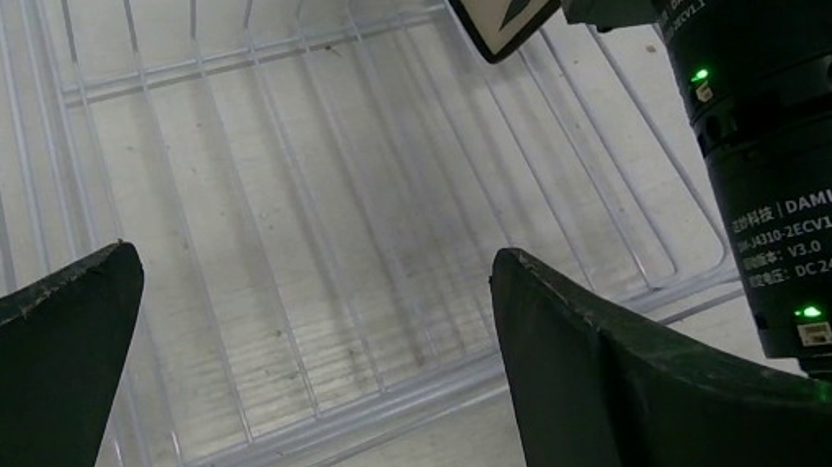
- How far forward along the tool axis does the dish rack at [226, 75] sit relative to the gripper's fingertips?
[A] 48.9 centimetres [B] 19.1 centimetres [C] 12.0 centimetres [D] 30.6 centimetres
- B
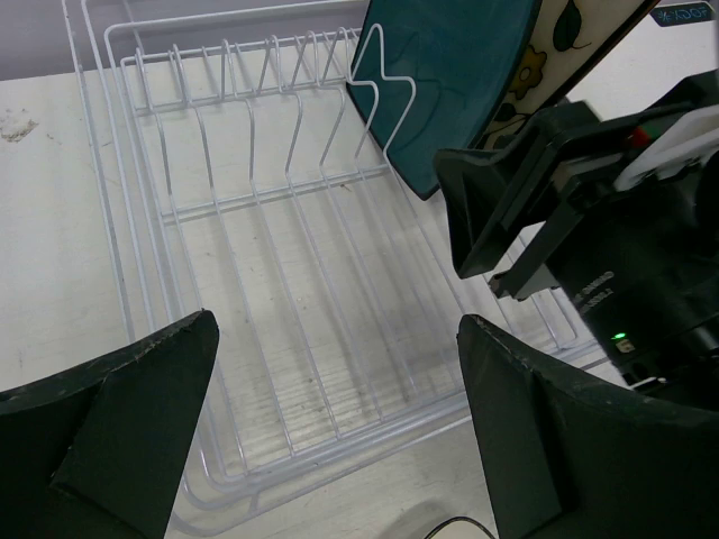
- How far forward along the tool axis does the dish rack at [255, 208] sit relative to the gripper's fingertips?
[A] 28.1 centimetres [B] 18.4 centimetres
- B
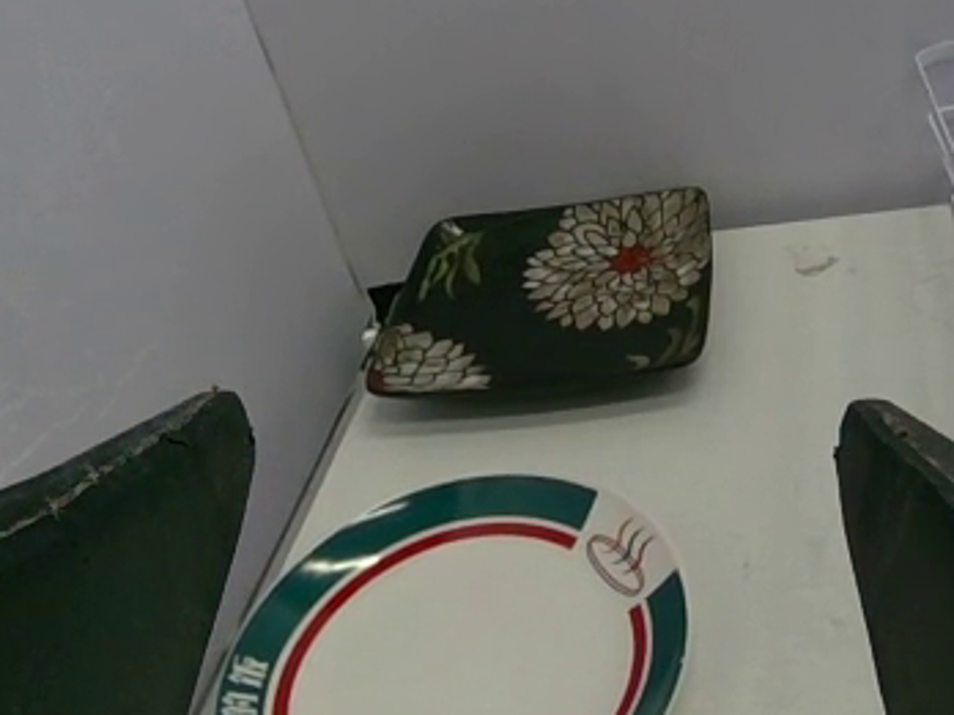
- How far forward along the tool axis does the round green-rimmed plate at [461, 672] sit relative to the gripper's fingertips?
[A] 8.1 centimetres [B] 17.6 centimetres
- A
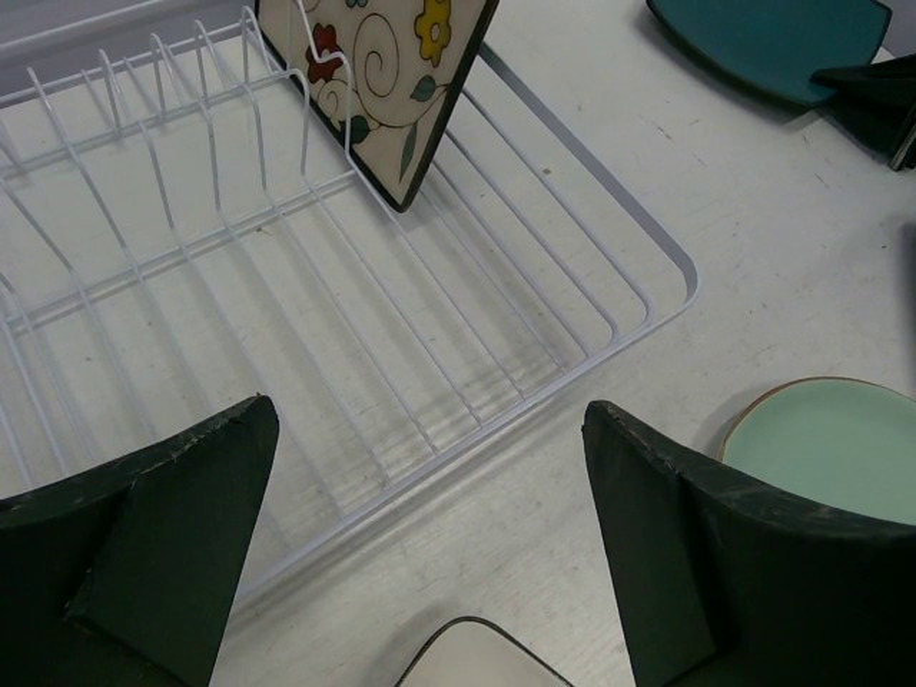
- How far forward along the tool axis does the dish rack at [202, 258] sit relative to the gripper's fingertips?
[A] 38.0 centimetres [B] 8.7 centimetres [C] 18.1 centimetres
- C
